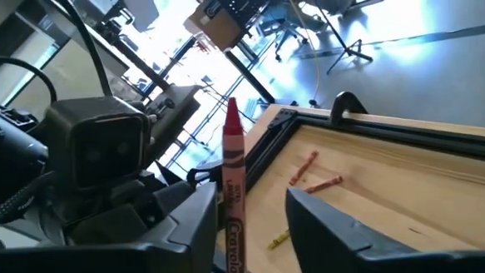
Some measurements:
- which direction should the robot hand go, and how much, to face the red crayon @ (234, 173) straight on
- left: 10 mm; up: 14 mm
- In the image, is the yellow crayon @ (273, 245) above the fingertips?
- no
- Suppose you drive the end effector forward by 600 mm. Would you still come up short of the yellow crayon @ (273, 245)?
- no
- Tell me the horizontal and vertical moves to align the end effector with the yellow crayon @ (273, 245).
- right: 54 mm; down: 241 mm
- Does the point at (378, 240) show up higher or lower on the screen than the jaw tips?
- lower
